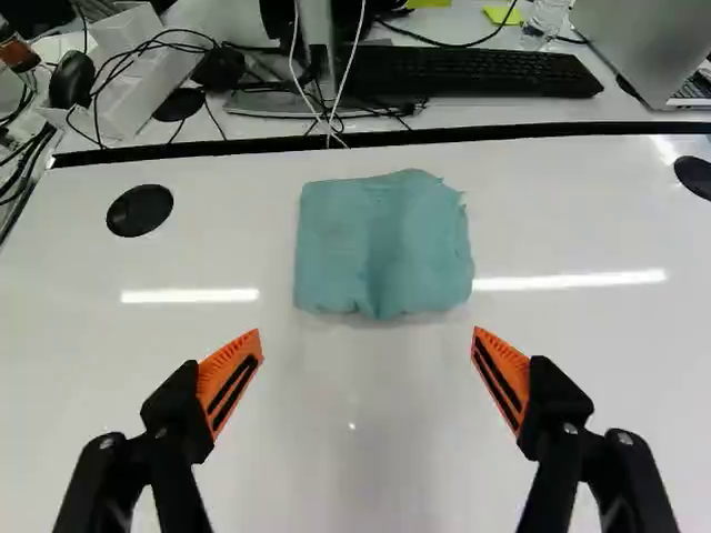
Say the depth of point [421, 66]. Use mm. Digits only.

435

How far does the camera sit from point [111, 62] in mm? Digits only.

397

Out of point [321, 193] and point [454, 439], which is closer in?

point [454, 439]

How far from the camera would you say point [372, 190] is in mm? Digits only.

350

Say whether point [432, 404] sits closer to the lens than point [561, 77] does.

yes

